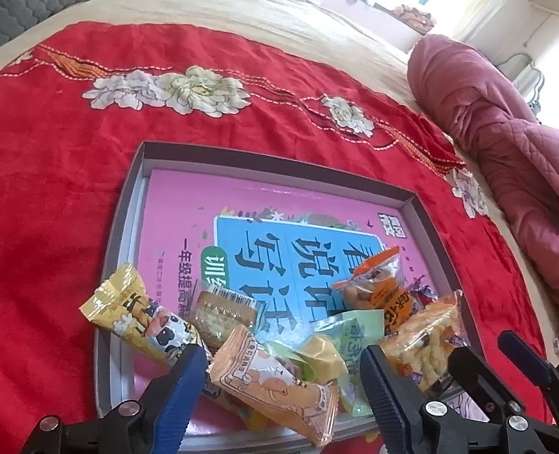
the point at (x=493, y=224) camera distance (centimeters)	46.1
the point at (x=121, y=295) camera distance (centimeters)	13.6
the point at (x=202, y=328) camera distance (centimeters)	15.5
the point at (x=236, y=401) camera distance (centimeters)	13.6
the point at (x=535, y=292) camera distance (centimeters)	42.1
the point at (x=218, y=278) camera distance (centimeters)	20.4
